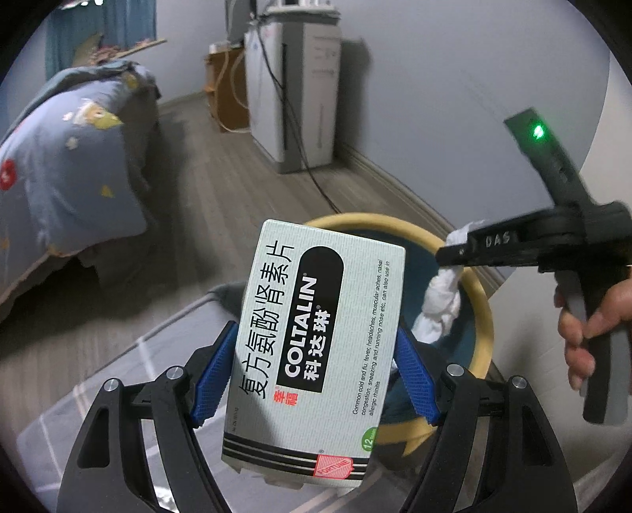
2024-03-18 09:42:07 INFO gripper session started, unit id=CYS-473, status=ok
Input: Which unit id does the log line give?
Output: CYS-473
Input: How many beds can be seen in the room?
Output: There is one bed in view.
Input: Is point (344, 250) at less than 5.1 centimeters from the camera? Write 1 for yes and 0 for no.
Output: 0
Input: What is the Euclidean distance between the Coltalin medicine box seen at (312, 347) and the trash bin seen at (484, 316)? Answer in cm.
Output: 21.8
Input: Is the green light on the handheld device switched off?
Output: No, it is lit.
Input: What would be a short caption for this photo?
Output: Gripper holding a medicine box indoors
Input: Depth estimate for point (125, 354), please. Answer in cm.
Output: 19.5
